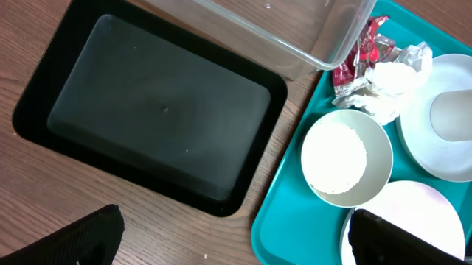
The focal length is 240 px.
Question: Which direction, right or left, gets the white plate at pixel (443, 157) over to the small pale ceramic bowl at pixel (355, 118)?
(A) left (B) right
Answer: (A)

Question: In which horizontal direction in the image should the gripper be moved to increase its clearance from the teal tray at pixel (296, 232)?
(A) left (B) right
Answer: (A)

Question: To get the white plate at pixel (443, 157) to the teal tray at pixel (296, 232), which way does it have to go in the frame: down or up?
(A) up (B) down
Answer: (B)

